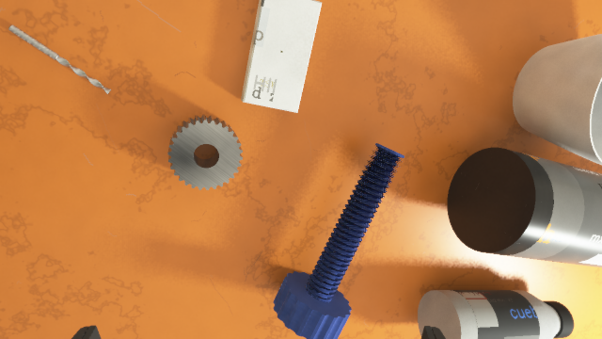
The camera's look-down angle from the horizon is 66°.
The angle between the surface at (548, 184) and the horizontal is 40°.
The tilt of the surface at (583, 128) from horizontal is 83°.
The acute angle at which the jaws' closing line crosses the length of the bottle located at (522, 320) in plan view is 11°.
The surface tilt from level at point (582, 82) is 82°.
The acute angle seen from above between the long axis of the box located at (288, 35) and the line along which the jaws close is 78°.
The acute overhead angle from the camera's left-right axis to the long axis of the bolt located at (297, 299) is 64°.
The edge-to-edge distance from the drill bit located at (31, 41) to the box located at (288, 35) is 68 millimetres.
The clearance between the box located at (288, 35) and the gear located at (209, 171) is 15 millimetres.
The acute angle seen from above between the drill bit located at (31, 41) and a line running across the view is 39°.
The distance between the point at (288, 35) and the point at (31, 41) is 125 millimetres.
